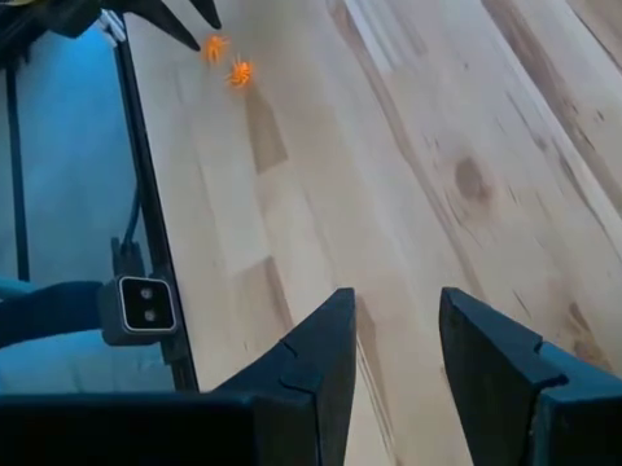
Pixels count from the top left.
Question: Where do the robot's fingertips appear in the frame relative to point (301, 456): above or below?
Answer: above

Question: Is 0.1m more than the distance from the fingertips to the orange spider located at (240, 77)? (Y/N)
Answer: N

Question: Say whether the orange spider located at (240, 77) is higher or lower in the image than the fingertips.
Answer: higher

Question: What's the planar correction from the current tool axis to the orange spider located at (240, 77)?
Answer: 0.123m to the left, then 0.055m up

